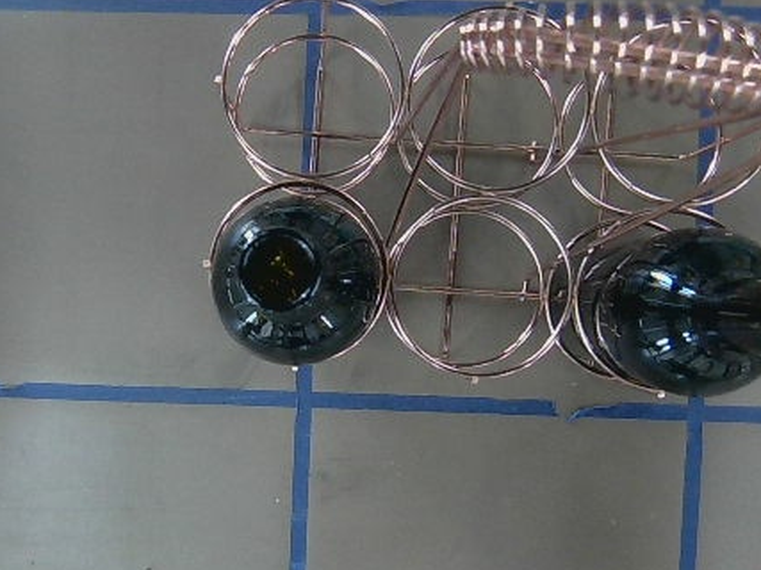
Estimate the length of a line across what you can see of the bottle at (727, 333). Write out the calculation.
Actual size ≈ 6.4 cm
Endpoints: (727, 232), (727, 390)
Apparent size = 390 - 232 = 158 px
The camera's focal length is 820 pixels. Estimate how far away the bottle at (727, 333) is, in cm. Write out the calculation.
Distance from the camera = focal length × actual size / apparent size = 820 × 6.4 / 158 = 33.2 cm
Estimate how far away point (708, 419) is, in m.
0.50
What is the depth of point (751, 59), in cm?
17.5
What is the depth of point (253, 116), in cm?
50.1
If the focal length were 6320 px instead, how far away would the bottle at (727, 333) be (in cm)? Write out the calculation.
Distance from the camera = focal length × actual size / apparent size = 6320 × 6.4 / 158 = 256.0 cm
